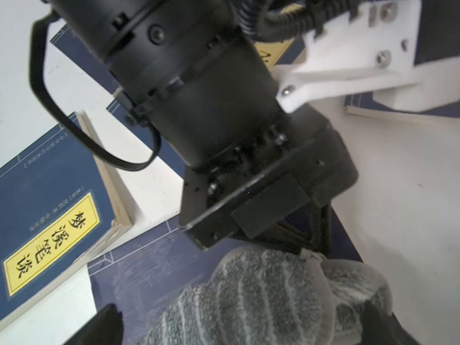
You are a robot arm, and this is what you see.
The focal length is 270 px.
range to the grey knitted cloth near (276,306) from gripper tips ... 2.8cm
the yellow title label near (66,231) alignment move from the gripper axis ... left 14.1cm / down 5.6cm
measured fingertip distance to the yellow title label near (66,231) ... 19.1cm
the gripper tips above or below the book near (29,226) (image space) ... below
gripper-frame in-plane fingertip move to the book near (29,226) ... left 18.2cm / down 6.0cm
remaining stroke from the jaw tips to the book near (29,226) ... 12.7cm
